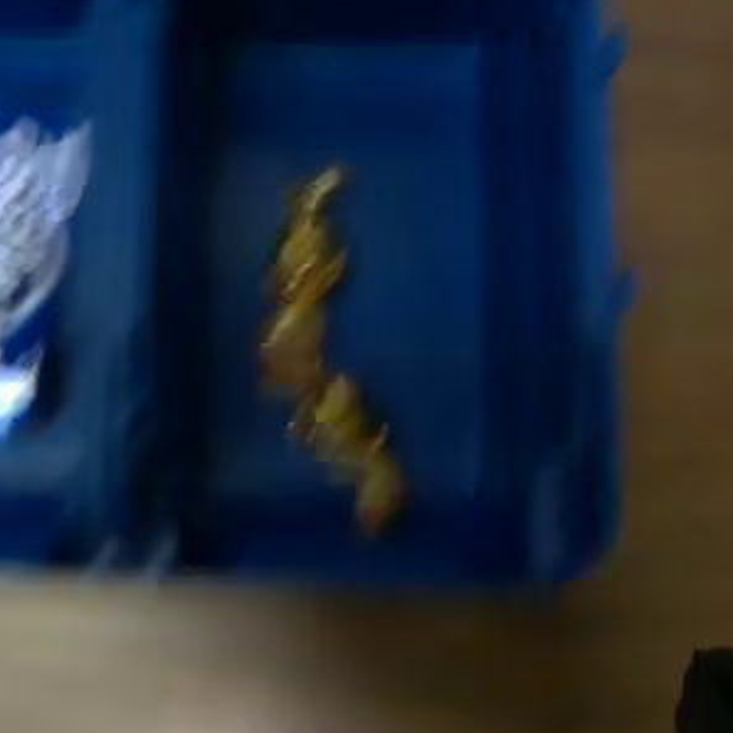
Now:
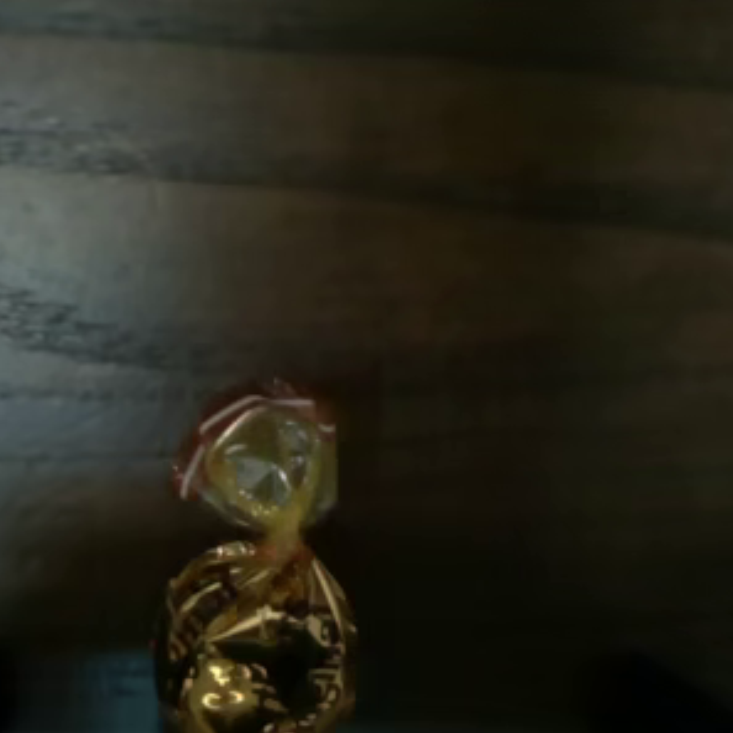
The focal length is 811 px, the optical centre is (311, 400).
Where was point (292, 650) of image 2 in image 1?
moved
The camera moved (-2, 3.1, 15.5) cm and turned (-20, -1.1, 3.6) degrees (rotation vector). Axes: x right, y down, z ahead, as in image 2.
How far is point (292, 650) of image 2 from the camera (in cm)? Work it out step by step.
Same point in image 1: it moved, so can't triangulate
Estimated depth: about 8.1 cm
